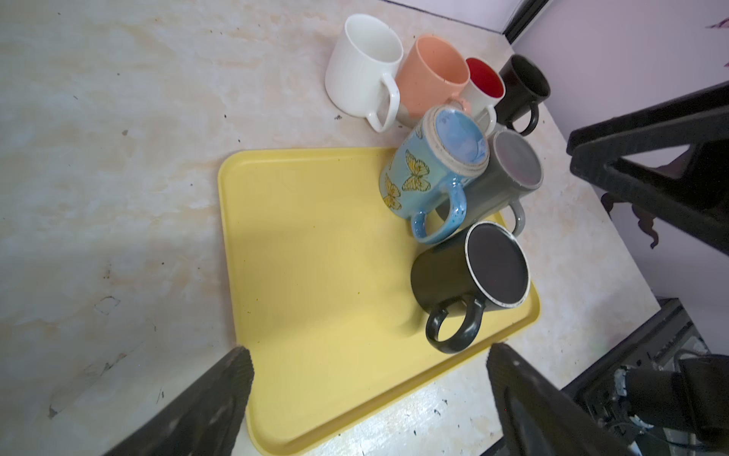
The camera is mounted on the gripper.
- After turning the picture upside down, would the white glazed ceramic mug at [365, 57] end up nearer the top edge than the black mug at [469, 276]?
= no
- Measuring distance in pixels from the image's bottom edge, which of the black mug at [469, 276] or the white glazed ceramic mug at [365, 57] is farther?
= the white glazed ceramic mug
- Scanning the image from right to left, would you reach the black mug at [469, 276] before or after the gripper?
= before
